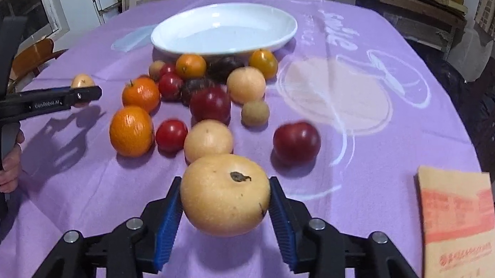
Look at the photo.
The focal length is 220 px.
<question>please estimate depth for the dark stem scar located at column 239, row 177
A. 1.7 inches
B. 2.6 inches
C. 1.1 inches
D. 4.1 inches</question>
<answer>D. 4.1 inches</answer>
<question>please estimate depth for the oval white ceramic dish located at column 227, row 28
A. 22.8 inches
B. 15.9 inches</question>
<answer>B. 15.9 inches</answer>
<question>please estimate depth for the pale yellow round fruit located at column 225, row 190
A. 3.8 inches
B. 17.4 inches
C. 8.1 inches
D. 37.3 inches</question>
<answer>A. 3.8 inches</answer>
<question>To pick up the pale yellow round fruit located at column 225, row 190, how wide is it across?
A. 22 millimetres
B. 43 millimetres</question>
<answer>B. 43 millimetres</answer>
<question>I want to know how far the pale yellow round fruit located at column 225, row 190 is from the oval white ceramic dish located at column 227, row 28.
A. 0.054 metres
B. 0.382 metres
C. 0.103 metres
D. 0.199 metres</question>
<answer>B. 0.382 metres</answer>
